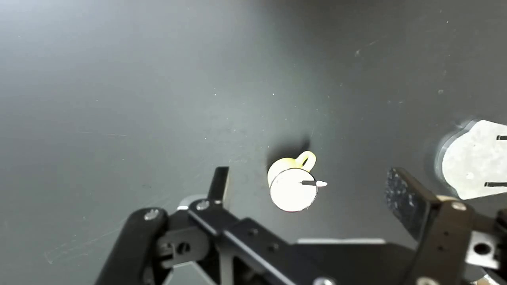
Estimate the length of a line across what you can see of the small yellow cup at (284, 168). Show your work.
Physical size ≈ 11.1 cm
Edge pixels: (267, 176), (315, 157)
Size in the image = √((315 − 267)² + (176 − 157)²) = 52 px
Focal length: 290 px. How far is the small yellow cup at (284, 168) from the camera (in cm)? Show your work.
Distance = focal length × physical size ÷ size in the image = 290 × 11.1 ÷ 52 = 61.9 cm
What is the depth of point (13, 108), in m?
0.58
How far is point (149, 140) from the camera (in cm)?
61.5
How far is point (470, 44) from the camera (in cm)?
60.9
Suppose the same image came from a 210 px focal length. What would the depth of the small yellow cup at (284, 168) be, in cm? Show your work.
Distance = focal length × physical size ÷ size in the image = 210 × 11.1 ÷ 52 = 44.8 cm
